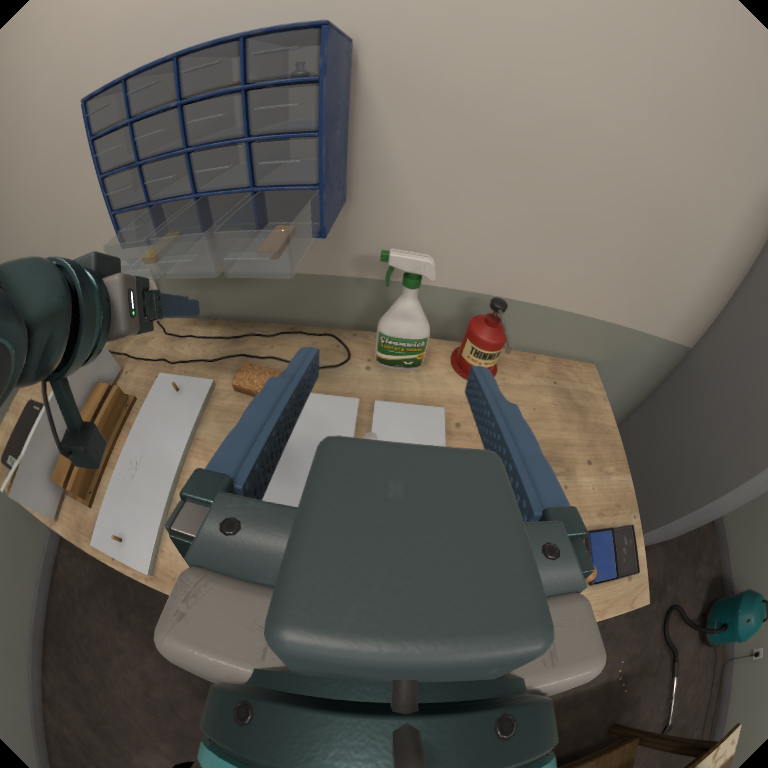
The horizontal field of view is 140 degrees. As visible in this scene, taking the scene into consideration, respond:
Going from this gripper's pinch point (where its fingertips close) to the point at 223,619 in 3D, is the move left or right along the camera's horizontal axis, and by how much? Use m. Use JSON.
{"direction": "left", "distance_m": 0.031}

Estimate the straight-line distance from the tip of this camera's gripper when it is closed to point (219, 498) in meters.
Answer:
0.121

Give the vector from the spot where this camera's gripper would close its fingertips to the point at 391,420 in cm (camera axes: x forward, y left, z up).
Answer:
(42.4, -0.9, -7.6)

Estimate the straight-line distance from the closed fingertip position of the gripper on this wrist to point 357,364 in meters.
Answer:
0.523

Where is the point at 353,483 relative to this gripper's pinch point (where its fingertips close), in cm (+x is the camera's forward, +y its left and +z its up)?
(-12.7, 1.0, -2.1)

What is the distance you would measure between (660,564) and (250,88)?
2.470 meters

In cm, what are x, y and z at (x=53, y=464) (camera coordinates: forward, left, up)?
(38.1, 69.3, -16.9)

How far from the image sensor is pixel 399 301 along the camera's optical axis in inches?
22.08

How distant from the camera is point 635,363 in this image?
74.0 cm

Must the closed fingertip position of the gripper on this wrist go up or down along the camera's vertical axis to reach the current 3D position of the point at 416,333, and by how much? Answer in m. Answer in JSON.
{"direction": "up", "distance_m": 0.089}

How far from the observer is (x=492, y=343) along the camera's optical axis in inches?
23.58

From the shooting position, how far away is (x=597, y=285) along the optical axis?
57.0 centimetres

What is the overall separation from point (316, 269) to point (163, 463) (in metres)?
0.500

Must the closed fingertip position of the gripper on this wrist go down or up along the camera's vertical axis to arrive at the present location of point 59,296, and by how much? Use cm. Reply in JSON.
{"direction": "up", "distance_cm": 3.3}

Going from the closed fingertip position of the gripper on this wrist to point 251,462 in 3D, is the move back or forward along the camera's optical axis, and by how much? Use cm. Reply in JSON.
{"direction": "back", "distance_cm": 8.3}

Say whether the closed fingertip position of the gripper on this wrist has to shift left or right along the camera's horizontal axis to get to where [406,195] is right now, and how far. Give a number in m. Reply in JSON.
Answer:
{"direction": "right", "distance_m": 0.034}

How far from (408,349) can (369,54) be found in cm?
54.9

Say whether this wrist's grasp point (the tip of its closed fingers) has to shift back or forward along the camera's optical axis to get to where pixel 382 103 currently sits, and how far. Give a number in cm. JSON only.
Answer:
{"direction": "forward", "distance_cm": 18.4}

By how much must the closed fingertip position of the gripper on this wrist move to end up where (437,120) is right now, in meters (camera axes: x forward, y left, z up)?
(0.201, -0.079, 0.407)

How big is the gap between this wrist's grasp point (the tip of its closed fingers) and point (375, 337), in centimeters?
58.2
